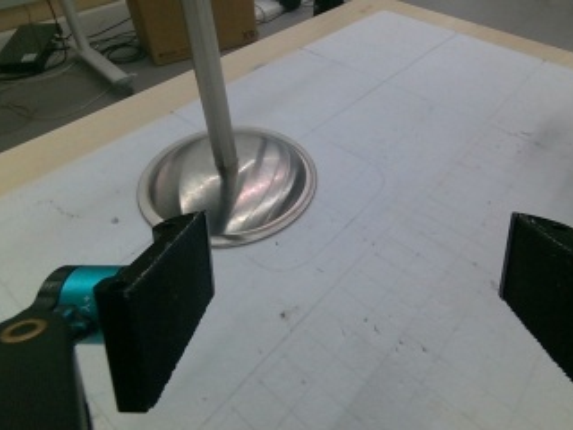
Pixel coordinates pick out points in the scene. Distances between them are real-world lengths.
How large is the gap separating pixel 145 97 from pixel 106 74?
131.4 cm

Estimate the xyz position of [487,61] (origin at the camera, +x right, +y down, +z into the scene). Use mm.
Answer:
(260, -198, 479)

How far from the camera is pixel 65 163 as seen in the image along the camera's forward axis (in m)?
0.37

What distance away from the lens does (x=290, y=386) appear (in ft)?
0.71

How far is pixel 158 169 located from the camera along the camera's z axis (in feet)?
1.11

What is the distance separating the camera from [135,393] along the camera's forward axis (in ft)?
0.23

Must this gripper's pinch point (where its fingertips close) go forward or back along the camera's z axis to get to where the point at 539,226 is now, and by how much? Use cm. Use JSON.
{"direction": "back", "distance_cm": 3.0}

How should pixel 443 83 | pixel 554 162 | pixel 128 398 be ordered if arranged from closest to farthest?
1. pixel 128 398
2. pixel 554 162
3. pixel 443 83

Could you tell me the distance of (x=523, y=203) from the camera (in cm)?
30.8

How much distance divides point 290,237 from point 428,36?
1.344 ft

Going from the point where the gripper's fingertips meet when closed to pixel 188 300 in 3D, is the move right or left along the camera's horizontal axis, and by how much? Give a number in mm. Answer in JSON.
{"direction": "left", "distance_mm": 41}

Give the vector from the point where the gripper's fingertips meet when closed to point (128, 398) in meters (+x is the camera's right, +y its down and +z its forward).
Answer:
(-0.047, 0.025, -0.041)

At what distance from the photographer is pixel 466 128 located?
1.255ft

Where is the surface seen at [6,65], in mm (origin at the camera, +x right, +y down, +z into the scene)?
(-1152, -618, 1697)

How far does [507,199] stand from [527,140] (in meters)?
0.10

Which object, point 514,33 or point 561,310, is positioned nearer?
point 561,310

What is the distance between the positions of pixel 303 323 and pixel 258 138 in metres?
0.19

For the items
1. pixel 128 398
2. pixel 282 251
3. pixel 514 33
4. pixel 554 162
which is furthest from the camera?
pixel 514 33

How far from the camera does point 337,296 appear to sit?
25.6 cm

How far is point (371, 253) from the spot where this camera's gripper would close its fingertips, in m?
0.17

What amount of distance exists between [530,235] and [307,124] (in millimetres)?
323

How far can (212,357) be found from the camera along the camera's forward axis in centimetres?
23.1

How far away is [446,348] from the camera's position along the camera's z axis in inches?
8.97

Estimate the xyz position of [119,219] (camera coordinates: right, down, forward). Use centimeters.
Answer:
(-12.7, 0.3, 30.8)

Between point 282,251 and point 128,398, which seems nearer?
point 128,398

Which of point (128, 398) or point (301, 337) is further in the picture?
point (301, 337)

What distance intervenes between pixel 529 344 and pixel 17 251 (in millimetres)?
349
